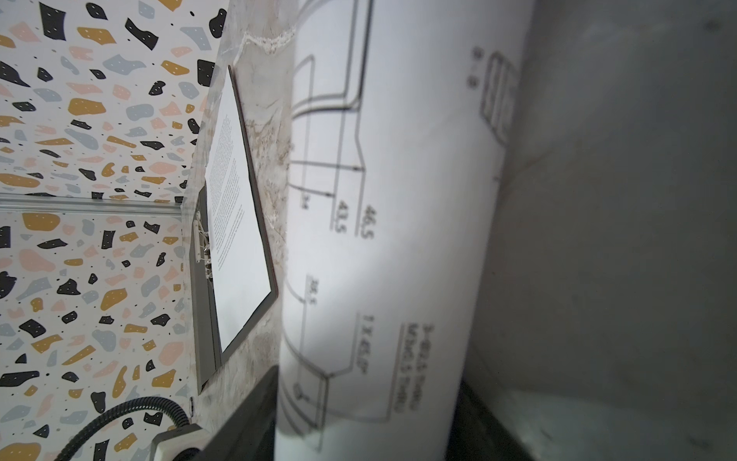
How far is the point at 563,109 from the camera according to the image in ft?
0.230

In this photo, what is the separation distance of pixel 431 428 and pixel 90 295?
3.205 feet

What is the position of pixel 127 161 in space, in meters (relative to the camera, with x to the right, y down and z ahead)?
(-0.599, -0.160, 0.627)

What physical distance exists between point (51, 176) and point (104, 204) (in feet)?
0.435

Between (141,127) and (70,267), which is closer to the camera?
(141,127)

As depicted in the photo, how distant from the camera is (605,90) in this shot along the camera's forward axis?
6.4 centimetres

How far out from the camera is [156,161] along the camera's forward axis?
65.2 centimetres

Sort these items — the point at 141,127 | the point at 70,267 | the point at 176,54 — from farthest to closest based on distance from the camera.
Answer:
the point at 70,267 → the point at 141,127 → the point at 176,54

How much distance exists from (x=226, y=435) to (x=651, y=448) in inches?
3.77

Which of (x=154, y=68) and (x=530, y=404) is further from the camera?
(x=154, y=68)

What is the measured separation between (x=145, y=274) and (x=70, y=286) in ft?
0.495

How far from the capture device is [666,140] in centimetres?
5.7

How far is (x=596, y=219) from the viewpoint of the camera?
0.213 ft

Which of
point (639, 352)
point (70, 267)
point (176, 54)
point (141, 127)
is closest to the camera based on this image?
point (639, 352)

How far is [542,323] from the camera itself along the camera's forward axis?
2.89 inches

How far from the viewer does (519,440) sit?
7.7 cm

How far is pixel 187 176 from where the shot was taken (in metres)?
0.693

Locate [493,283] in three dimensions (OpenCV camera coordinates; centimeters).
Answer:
(3.9, 1.6, 8.3)

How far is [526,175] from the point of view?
7.6cm

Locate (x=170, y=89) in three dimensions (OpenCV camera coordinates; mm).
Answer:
(-384, -257, 493)

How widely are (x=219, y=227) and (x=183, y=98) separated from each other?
0.323 metres

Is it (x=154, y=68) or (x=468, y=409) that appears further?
(x=154, y=68)

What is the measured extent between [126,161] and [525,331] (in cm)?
86.8
